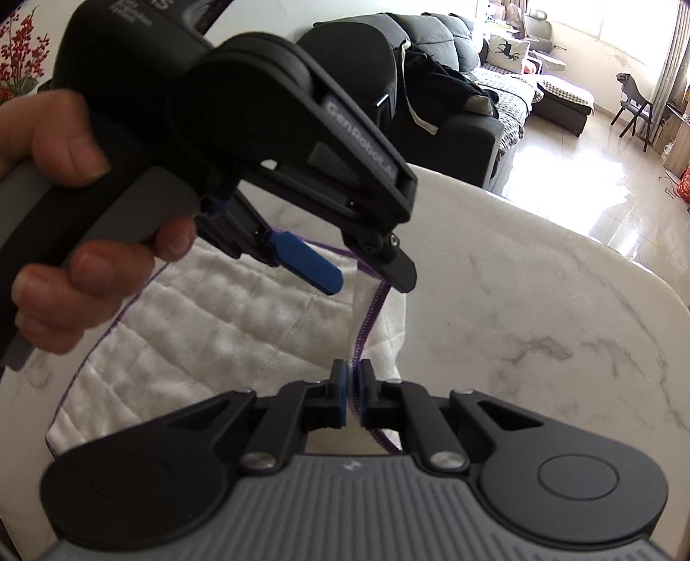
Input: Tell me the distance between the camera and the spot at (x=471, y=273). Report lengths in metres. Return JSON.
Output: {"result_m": 0.251}
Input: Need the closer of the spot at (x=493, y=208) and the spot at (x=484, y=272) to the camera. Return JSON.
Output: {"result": "spot at (x=484, y=272)"}
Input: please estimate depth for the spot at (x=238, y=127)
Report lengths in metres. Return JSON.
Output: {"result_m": 0.084}
